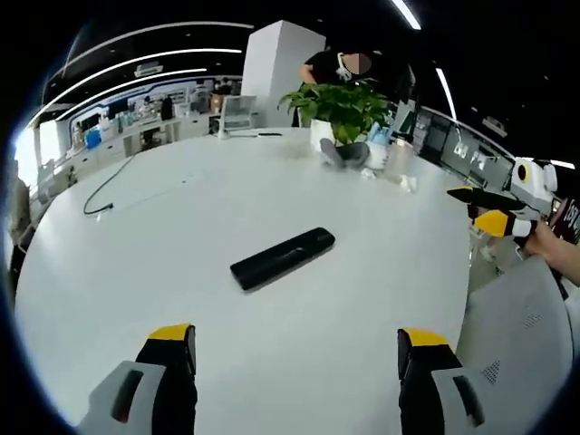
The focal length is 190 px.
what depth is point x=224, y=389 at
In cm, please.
That's 11.7 cm.
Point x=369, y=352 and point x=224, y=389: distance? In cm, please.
About 14.6 cm apart.
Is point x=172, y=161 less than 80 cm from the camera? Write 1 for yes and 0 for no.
1
